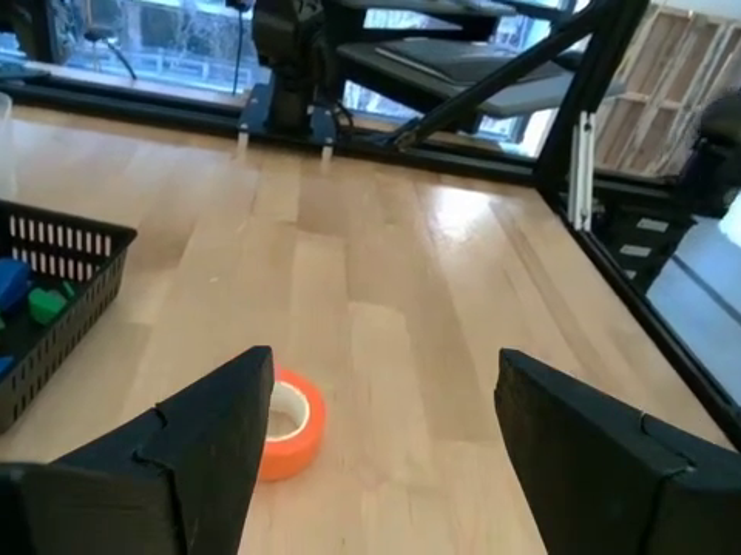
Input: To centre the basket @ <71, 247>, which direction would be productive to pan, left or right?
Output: left
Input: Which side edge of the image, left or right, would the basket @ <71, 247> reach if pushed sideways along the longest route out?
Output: right
